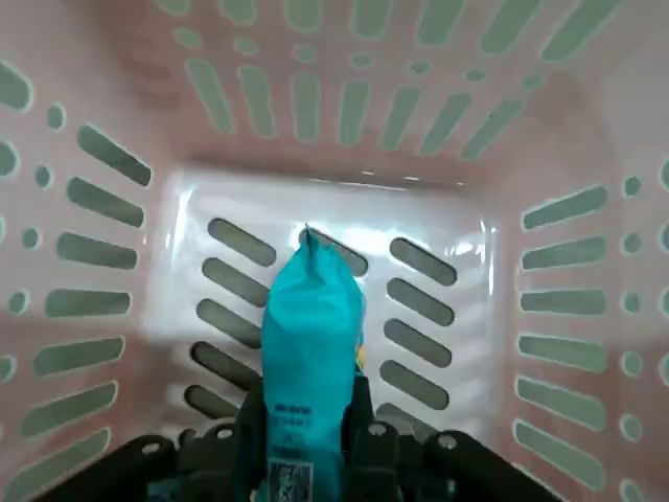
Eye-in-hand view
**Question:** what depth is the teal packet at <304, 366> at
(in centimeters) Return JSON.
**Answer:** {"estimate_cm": 12.7}

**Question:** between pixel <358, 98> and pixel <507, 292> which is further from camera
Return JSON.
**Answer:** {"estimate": "pixel <507, 292>"}

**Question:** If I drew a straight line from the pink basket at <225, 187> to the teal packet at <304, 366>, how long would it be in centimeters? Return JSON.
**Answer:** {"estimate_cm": 9.4}

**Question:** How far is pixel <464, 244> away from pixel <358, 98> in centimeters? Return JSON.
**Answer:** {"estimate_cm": 8.6}

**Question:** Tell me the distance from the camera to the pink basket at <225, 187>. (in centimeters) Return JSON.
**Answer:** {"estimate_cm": 18.2}

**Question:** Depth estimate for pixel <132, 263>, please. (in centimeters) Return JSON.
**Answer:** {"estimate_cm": 15.6}

